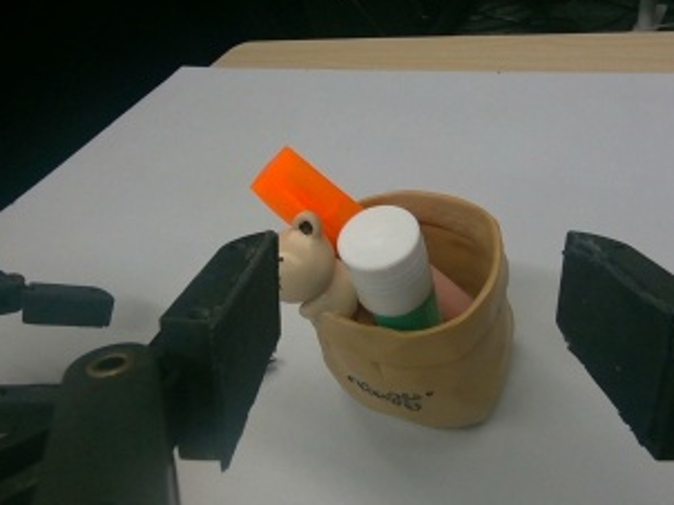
### Determine whether the white-capped stick is wider than 0.05 metres. Write 1 for yes and 0 for no.
0

### Could you check which is nearer to the camera, the orange marker or the white-capped stick?
It looks like the white-capped stick is nearer.

### Straight-line distance, the orange marker seen at (302, 195) to the pouch seen at (429, 338)?
About 0.066 metres apart.

### wondering how long the white-capped stick is
close to 0.042 metres

